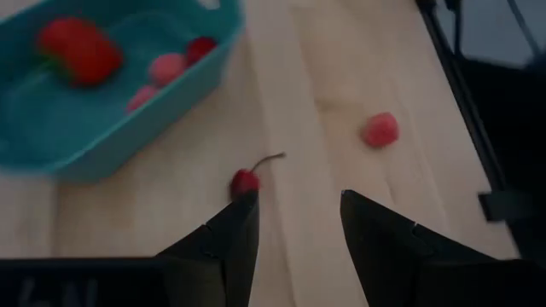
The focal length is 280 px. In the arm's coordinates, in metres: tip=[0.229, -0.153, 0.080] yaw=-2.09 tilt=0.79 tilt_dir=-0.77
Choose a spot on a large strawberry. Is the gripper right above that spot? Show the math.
Large strawberry: pixel (72, 42)
Spot straight below the gripper: (259, 235)
Gap right in the image ~ -0.123 m
Gap up in the image ~ 0.102 m
Image right, in the arm's axes = (cos(yaw), sin(yaw)) = (cos(-2.09), sin(-2.09)) = (-0.496, -0.868)
Image up, in the arm's axes = (-sin(yaw), cos(yaw)) = (0.868, -0.496)
Move = gap right * image right + gap up * image up = -0.123 * (-0.496, -0.868) + 0.102 * (0.868, -0.496) = (0.150, 0.056) m
New position = tip + move = (0.229, -0.153) + (0.150, 0.056) = (0.379, -0.097) m
Distance to move = sqrt(0.150**2 + 0.056**2) = 0.160 m
Lined up (within 0.02 m)? 0.160 >= 0.02, so no
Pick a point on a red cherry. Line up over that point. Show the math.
Red cherry: pixel (201, 45)
Spot straight below the gripper: (259, 235)
Gap right in the image ~ -0.051 m
Gap up in the image ~ 0.128 m
Image right, in the arm's axes = (cos(yaw), sin(yaw)) = (cos(-2.09), sin(-2.09)) = (-0.496, -0.868)
Image up, in the arm's axes = (-sin(yaw), cos(yaw)) = (0.868, -0.496)
Move = gap right * image right + gap up * image up = -0.051 * (-0.496, -0.868) + 0.128 * (0.868, -0.496) = (0.136, -0.019) m
New position = tip + move = (0.229, -0.153) + (0.136, -0.019) = (0.365, -0.172) m
Distance to move = sqrt(0.136**2 + (-0.019)**2) = 0.137 m
Already lined up (within 0.02 m)? 0.137 >= 0.02, so no
